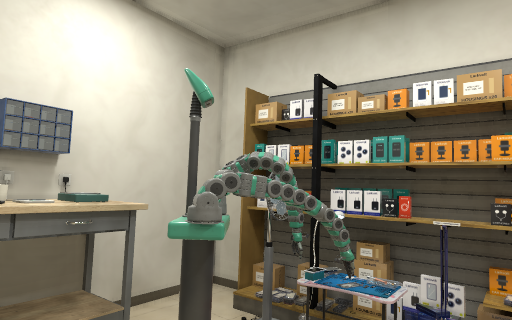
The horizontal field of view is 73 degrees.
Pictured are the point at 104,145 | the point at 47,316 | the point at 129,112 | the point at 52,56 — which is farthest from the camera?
the point at 129,112

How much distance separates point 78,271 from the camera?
2560 millimetres

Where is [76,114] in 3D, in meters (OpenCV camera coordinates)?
(-1.337, -0.339, 2.572)

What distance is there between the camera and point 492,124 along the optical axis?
231.0cm

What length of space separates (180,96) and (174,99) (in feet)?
0.28

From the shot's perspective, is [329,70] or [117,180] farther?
[329,70]

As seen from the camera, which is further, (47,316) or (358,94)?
(358,94)

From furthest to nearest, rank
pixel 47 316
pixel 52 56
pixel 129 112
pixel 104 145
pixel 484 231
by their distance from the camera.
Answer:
pixel 129 112
pixel 104 145
pixel 52 56
pixel 484 231
pixel 47 316

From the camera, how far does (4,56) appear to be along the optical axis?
2.21 meters

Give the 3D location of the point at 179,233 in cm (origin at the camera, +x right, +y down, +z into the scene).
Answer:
(-34.6, 33.2, 156.0)

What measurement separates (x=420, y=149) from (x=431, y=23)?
979 mm

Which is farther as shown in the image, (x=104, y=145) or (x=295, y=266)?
(x=295, y=266)

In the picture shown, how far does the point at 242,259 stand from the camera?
3.07 meters

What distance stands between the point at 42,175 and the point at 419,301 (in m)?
2.67

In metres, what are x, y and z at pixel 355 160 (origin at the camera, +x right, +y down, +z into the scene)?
(0.755, 0.004, 2.621)

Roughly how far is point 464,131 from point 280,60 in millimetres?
1770

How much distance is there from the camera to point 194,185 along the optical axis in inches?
72.47

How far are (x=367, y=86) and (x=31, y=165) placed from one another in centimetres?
257.1

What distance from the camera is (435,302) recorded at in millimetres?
2163

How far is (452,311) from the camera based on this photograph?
2141 millimetres

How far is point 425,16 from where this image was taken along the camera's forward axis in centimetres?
264.4

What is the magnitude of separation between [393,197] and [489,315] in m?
0.93

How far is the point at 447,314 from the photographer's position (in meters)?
2.08
